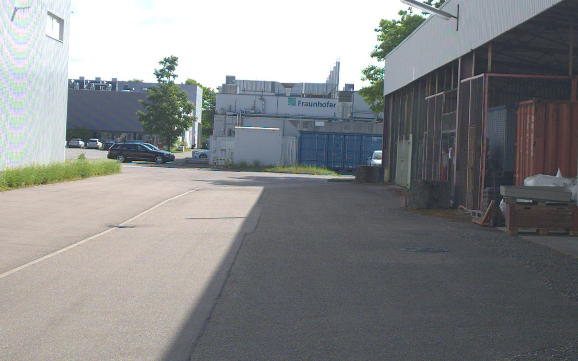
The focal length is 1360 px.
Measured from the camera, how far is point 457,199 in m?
34.2

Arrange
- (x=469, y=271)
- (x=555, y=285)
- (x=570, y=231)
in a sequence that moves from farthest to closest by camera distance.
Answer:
(x=570, y=231), (x=469, y=271), (x=555, y=285)

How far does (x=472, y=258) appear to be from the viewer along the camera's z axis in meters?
19.2

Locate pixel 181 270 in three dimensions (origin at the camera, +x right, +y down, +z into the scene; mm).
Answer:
(-1285, 1075, 16266)

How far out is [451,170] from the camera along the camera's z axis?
4102 cm

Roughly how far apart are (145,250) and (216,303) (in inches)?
266

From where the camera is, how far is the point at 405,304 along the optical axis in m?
13.4

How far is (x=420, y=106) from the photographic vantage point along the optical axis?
53.0 metres

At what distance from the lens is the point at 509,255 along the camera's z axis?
782 inches

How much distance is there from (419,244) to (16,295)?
30.5 feet

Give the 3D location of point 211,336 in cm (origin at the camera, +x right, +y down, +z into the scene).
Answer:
(-62, 123, 1084)

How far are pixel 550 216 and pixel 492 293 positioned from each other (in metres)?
10.0

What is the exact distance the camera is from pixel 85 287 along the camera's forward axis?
14.4 metres

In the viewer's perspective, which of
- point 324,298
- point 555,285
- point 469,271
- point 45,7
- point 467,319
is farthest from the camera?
point 45,7

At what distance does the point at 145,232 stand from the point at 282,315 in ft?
39.2

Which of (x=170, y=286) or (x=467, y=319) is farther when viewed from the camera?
(x=170, y=286)

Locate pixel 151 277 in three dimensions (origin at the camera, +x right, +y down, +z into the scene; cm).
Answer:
(-156, 110, 1536)

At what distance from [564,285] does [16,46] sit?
34509 mm

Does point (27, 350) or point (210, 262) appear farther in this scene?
point (210, 262)

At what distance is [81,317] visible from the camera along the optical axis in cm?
1183

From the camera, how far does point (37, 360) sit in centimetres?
960

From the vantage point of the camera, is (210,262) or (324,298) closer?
(324,298)

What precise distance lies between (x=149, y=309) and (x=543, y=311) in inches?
148
